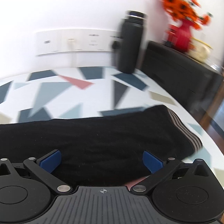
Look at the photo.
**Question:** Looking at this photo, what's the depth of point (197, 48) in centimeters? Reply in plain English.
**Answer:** The distance between the lens and point (197, 48) is 37.0 centimetres.

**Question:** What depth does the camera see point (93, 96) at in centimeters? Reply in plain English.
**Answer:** The camera is separated from point (93, 96) by 32.4 centimetres.

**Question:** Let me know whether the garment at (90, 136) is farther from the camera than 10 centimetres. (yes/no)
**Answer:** yes

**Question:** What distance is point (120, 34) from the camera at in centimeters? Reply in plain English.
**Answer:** Measured from the camera, point (120, 34) is 42.4 centimetres away.

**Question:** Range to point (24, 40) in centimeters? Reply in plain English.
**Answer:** The z-distance from the camera to point (24, 40) is 32.4 centimetres.

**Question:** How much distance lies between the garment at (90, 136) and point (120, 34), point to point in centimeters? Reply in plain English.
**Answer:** A string stretched from the garment at (90, 136) to point (120, 34) would measure 40.1 centimetres.

